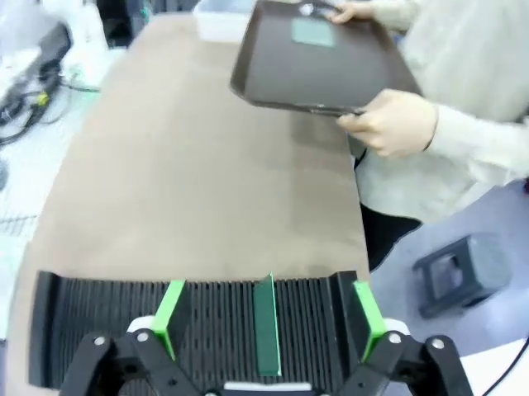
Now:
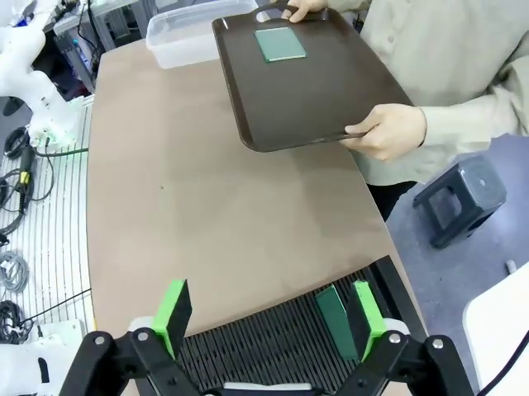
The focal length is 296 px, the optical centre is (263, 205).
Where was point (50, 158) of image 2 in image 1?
[70, 91]
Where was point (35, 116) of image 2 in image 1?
[73, 48]
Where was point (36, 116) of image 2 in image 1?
[74, 48]
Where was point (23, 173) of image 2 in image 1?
[41, 97]
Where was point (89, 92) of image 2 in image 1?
hidden
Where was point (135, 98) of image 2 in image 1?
[164, 56]
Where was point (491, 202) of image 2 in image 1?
[494, 281]
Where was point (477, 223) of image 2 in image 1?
[473, 301]
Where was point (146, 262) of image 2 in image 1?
[103, 197]
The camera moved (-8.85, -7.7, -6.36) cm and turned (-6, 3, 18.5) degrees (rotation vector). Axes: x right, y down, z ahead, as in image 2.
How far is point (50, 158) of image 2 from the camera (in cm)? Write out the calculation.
Same point in image 1: (70, 91)
Lens distortion: too large to triangulate
Depth by eye ≈ 81.5 cm
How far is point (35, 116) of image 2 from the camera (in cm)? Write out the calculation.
Same point in image 1: (73, 48)
Lens distortion: too large to triangulate
Depth by eye ≈ 75.3 cm
